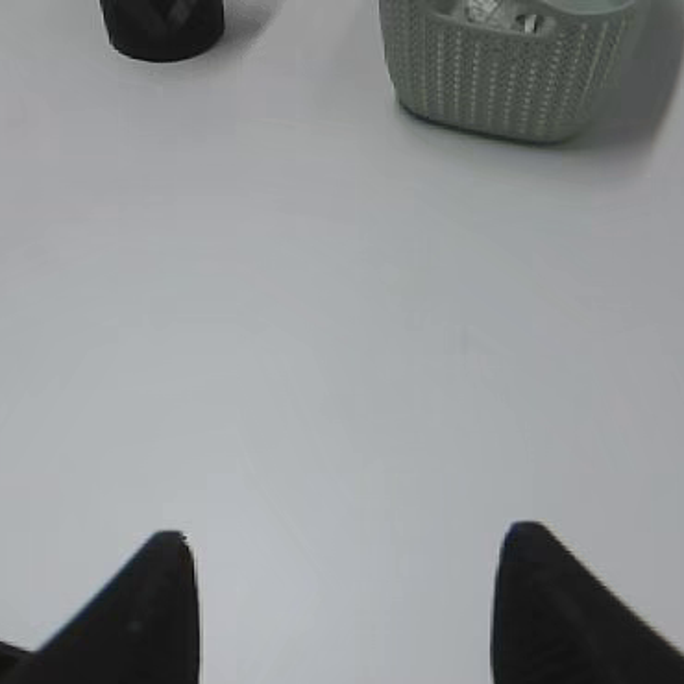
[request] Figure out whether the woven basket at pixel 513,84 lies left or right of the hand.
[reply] right
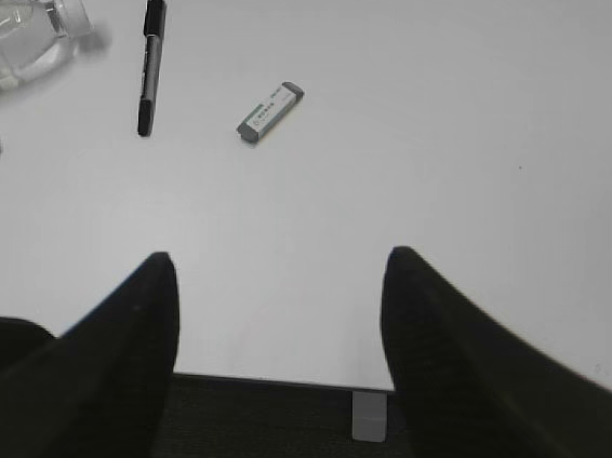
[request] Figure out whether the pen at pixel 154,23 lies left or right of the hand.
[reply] left
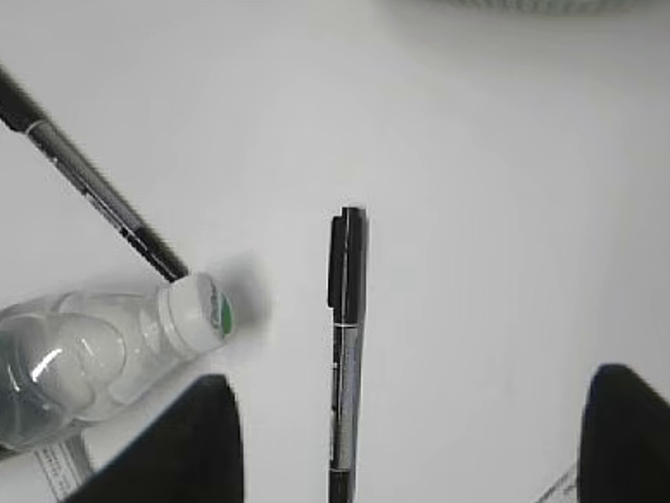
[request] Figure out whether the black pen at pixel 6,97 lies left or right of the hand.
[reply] left
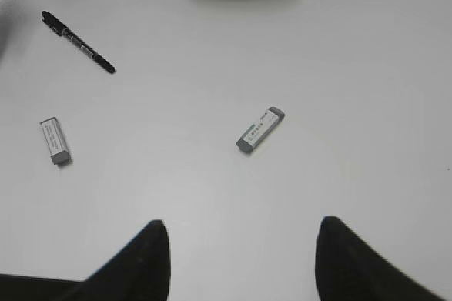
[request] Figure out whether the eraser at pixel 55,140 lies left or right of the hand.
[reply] left
